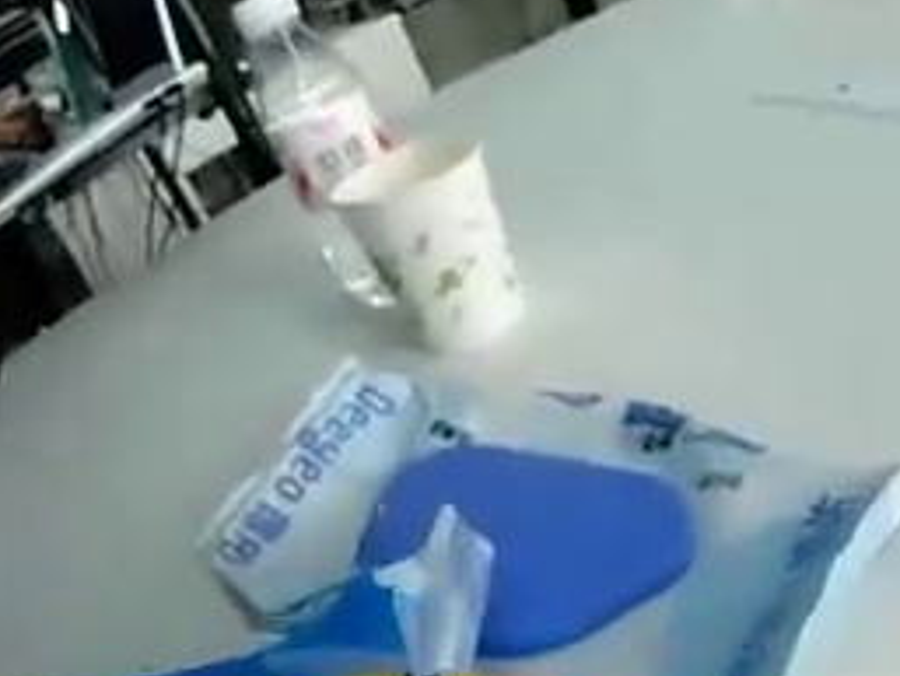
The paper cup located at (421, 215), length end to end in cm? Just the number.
10.1

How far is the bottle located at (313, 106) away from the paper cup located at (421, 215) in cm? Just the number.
9.9

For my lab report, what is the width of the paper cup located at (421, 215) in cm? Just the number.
5.5

